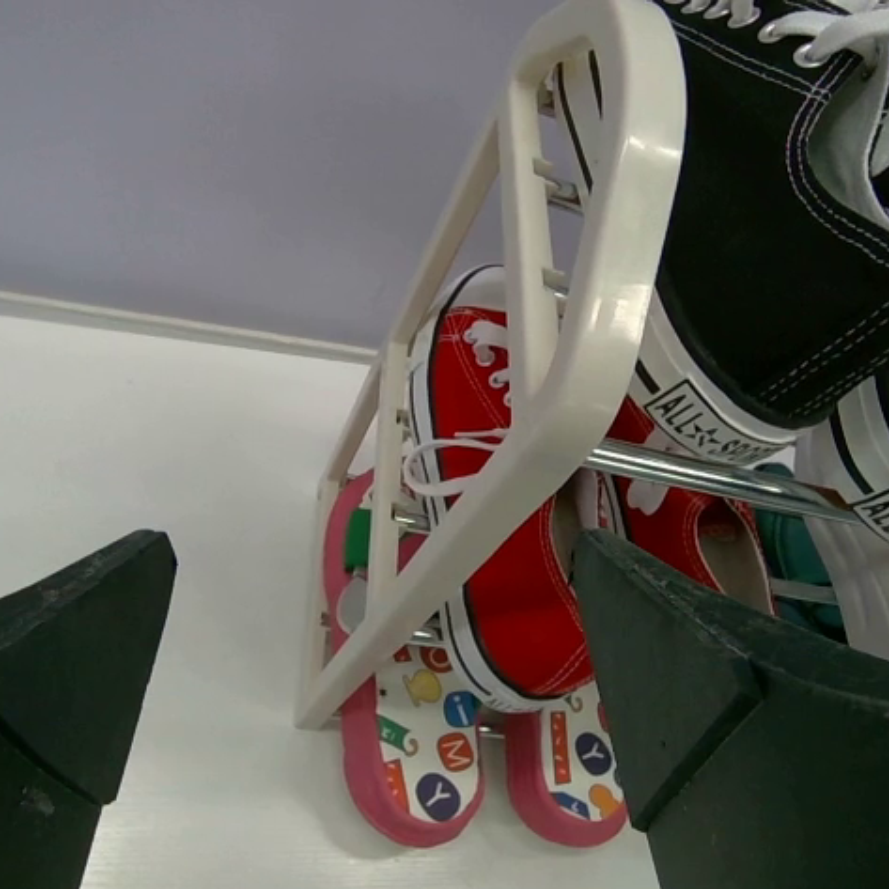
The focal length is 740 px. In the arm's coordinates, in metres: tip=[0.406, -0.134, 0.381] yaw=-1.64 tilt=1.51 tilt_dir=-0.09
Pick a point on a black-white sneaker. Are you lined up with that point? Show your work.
Black-white sneaker: pixel (794, 286)
Where the gripper would land, going straight down: (200, 830)
Offset right in the picture ≈ 0.093 m
Offset up in the picture ≈ 0.063 m
Picture right, in the arm's axes = (cos(yaw), sin(yaw)) = (cos(-1.64), sin(-1.64)) = (-0.069, -0.998)
Picture up, in the arm's axes = (-sin(yaw), cos(yaw)) = (0.998, -0.069)
Move = offset right · picture right + offset up · picture up = 0.093 · (-0.069, -0.998) + 0.063 · (0.998, -0.069) = (0.056, -0.097) m
New position = tip + move = (0.406, -0.134) + (0.056, -0.097) = (0.462, -0.231) m
Length of the move = √(0.056² + (-0.097)²) = 0.112 m
Lined up (within 0.02 m)? 0.112 ≥ 0.02, so no
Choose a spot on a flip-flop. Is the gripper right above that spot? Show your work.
Flip-flop: pixel (408, 724)
Where the gripper would land, going straight down: (200, 830)
Offset right in the picture ≈ 0.107 m
Offset up in the picture ≈ 0.052 m
Picture right, in the arm's axes = (cos(yaw), sin(yaw)) = (cos(-1.64), sin(-1.64)) = (-0.069, -0.998)
Picture up, in the arm's axes = (-sin(yaw), cos(yaw)) = (0.998, -0.069)
Move = offset right · picture right + offset up · picture up = 0.107 · (-0.069, -0.998) + 0.052 · (0.998, -0.069) = (0.045, -0.110) m
New position = tip + move = (0.406, -0.134) + (0.045, -0.110) = (0.451, -0.244) m
Length of the move = √(0.045² + (-0.110)²) = 0.119 m
Lined up (within 0.02 m)? 0.119 ≥ 0.02, so no
